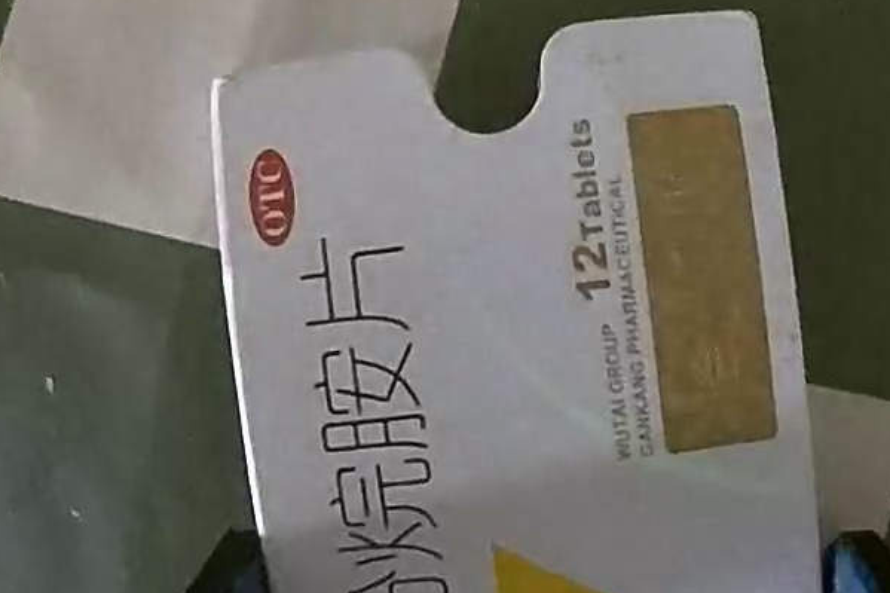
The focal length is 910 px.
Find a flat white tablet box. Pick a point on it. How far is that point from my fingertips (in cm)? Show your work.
Where the fingertips would meet: pixel (542, 543), depth ≈ 13.1 cm
Flat white tablet box: pixel (525, 479), depth ≈ 10.5 cm
Forward = object depth - fingertip depth = 10.5 - 13.1 = -2.6 cm
Right of the fingertips ≈ -0.2 cm
Down from the fingertips ≈ -1.5 cm
Distance = √(forward² + right² + down²) = √((-2.6)² + (-0.2)² + (-1.5)²) = 3.0 cm
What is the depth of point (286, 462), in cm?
10.6
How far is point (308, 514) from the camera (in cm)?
10.6
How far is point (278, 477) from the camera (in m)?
0.106
